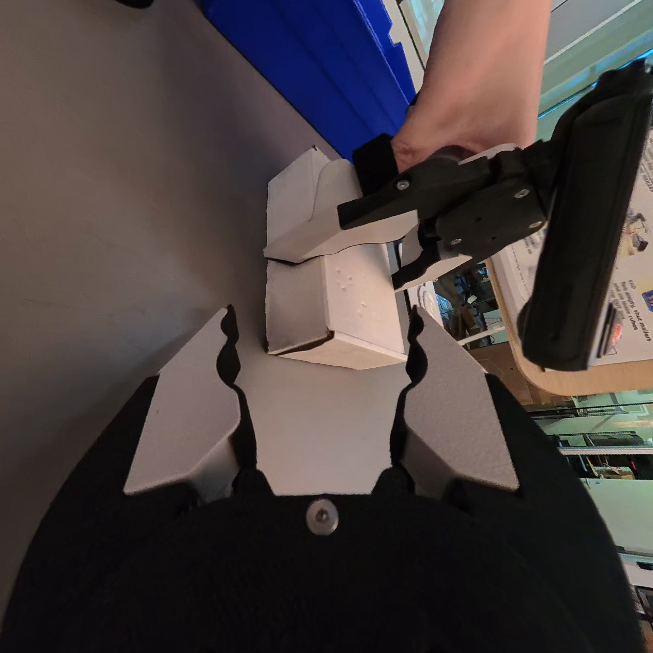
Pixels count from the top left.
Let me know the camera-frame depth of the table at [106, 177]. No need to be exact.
Roughly 0.14 m.

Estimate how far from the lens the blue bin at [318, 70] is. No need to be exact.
Roughly 0.27 m.

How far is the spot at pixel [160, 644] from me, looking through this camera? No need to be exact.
Roughly 0.04 m.

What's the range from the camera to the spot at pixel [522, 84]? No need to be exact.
Roughly 0.14 m.

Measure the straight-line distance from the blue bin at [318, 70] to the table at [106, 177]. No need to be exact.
Roughly 0.25 m.

